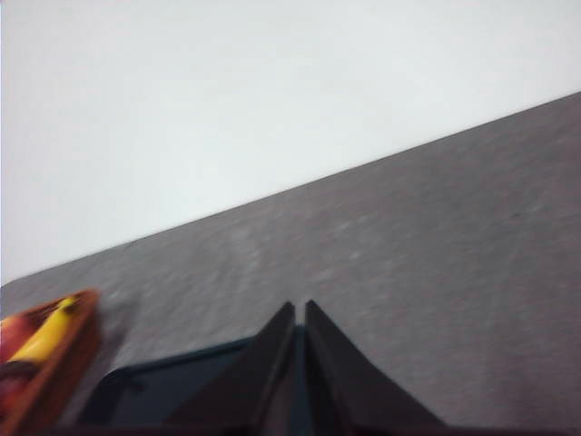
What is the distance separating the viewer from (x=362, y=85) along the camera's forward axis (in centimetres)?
68.0

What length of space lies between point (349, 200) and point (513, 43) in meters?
0.345

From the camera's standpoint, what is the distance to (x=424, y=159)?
26.28 inches

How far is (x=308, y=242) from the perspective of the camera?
585 millimetres

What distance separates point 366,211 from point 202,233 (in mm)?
316

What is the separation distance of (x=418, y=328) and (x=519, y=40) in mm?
503

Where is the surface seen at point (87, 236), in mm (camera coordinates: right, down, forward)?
(-444, 42, 870)

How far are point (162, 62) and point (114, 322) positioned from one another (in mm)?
426

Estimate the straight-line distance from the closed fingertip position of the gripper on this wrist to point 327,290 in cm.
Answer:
35.8

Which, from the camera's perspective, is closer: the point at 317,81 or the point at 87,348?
the point at 87,348

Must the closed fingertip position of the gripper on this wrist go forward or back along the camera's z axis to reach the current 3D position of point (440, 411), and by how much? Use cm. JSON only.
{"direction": "forward", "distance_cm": 18.1}

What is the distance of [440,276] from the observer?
0.424 metres

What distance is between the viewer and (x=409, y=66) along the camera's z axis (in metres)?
0.659

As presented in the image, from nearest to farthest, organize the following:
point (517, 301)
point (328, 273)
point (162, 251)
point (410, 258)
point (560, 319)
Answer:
1. point (560, 319)
2. point (517, 301)
3. point (410, 258)
4. point (328, 273)
5. point (162, 251)

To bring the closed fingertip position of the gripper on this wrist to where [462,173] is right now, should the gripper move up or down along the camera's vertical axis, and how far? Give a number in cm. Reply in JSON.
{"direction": "up", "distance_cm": 9.0}

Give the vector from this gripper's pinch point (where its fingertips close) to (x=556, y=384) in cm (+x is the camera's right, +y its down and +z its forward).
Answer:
(18.1, 8.8, 16.5)

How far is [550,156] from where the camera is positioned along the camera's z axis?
535mm

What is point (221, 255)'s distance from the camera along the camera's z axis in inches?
25.61

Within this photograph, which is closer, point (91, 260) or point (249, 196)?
point (249, 196)

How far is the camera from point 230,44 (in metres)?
0.669

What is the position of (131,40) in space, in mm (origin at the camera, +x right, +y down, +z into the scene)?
(-275, -292, 680)

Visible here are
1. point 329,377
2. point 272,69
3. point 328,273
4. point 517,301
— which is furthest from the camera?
point 272,69

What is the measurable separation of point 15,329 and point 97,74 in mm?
430

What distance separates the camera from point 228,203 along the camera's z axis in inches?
31.79

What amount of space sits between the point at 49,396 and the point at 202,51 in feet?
1.756

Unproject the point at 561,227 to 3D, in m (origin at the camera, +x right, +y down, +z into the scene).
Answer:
(0.268, 0.011, 0.417)

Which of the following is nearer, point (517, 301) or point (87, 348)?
point (517, 301)
